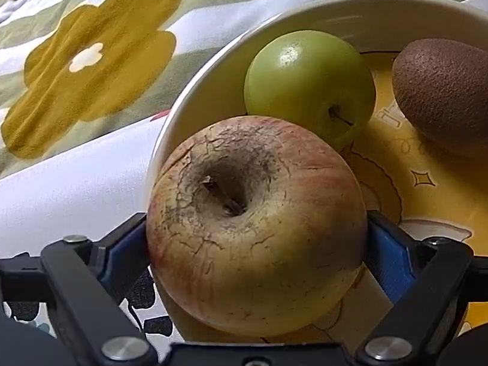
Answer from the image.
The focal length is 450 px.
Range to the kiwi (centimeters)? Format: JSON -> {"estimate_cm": 17.3}
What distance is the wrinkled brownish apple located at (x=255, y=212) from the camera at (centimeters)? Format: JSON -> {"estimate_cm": 11.9}
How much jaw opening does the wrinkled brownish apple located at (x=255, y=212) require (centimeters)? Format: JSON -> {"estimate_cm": 6.5}
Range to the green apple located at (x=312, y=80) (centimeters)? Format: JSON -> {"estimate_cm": 17.4}
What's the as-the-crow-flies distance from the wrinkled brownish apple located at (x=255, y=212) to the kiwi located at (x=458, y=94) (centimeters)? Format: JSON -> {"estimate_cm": 10.6}
